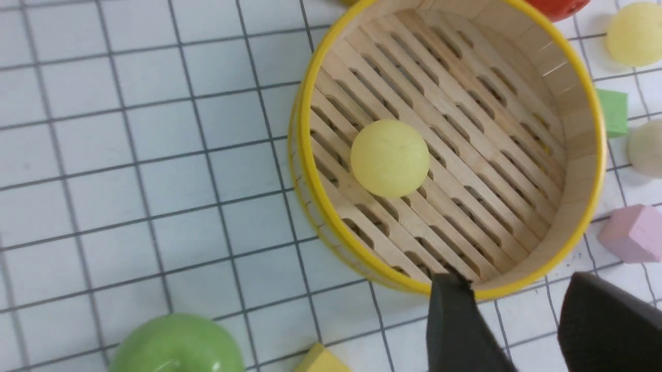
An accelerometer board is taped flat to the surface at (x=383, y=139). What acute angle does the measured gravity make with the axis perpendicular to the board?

approximately 16 deg

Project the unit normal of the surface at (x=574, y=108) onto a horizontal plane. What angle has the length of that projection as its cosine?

approximately 3 deg

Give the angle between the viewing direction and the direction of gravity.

approximately 14 deg

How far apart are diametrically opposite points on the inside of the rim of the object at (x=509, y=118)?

approximately 20.9 cm

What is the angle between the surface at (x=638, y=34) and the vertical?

approximately 80 deg

